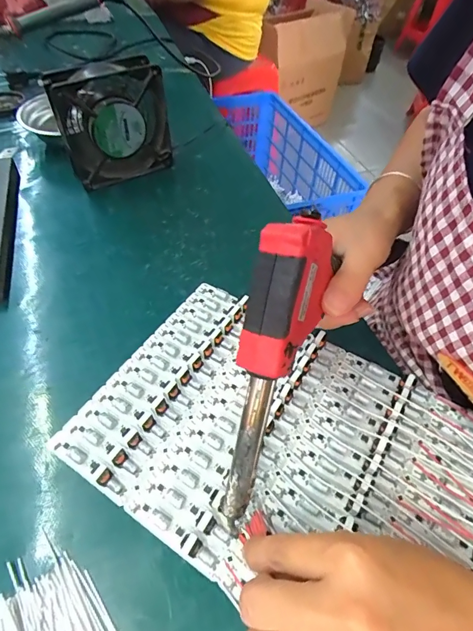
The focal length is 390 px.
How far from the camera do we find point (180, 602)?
22.7 cm

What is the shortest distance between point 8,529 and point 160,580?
10.4 centimetres

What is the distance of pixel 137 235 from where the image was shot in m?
0.432

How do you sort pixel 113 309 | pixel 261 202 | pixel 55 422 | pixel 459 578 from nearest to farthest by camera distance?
1. pixel 459 578
2. pixel 55 422
3. pixel 113 309
4. pixel 261 202

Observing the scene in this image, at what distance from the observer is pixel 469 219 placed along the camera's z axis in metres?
0.211

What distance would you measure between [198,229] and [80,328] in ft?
0.552

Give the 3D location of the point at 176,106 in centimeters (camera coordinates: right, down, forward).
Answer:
(-8.3, -28.7, 53.5)

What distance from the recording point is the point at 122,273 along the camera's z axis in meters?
0.394

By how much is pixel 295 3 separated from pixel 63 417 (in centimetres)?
207.4

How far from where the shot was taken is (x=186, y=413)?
298mm

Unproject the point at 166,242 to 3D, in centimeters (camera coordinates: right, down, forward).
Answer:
(-7.6, -8.0, 42.4)

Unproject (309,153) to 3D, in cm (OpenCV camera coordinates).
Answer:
(22.4, -50.2, 120.5)

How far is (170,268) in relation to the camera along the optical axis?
397mm

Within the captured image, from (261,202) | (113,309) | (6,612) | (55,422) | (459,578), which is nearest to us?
(459,578)

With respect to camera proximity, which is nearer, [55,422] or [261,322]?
[261,322]

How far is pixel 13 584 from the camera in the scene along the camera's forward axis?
0.230m

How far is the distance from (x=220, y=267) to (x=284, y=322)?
209 millimetres

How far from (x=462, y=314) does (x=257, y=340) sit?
0.390ft

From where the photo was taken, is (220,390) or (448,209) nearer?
(448,209)

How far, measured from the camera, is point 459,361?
0.230 m

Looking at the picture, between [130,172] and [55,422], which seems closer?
[55,422]

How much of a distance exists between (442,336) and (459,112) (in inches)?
5.19

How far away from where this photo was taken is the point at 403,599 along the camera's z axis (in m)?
0.162
